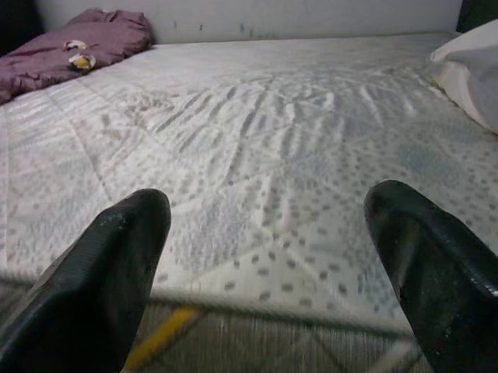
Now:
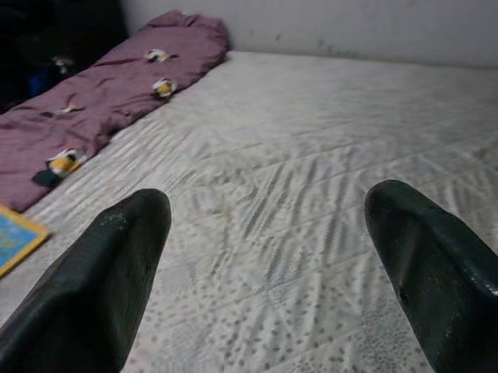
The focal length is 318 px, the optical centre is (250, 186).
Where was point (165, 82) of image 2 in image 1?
[83, 57]
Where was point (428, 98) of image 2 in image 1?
[341, 51]
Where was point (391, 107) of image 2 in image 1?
[308, 57]
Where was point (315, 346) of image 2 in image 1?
[231, 185]
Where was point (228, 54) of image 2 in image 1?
[152, 46]
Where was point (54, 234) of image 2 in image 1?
out of view
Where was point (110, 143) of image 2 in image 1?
[14, 100]
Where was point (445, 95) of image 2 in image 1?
[356, 49]
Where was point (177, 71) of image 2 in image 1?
[97, 52]
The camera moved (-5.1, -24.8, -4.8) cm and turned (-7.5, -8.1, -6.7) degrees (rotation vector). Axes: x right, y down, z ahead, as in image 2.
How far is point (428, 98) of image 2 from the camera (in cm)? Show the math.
Match in image 1: (341, 51)
Lens distortion: small
With the camera's turn undone = (341, 51) rotated by (7.5, 8.1, 6.7) degrees = (420, 5)
Shift in y = 5 - 98 = -93 px
Pixels from centre = 5 - 186 = -181 px
Depth = (focal length * move down - pixels from centre * move ahead) / shift = (318 * (-24.8) - (-181) * (-4.8)) / (-93) = (-7886.4 - 868.8) / (-93) = -8755.2 / (-93) = 94.1 cm
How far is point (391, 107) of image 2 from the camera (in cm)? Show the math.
Match in image 1: (308, 57)
Lens distortion: small
With the camera's turn undone = (308, 57) rotated by (7.5, 8.1, 6.7) degrees = (381, 10)
Shift in y = 10 - 107 = -97 px
Pixels from centre = 10 - 186 = -176 px
Depth = (focal length * move down - pixels from centre * move ahead) / shift = (318 * (-24.8) - (-176) * (-4.8)) / (-97) = (-7886.4 - 844.8) / (-97) = -8731.2 / (-97) = 90.0 cm
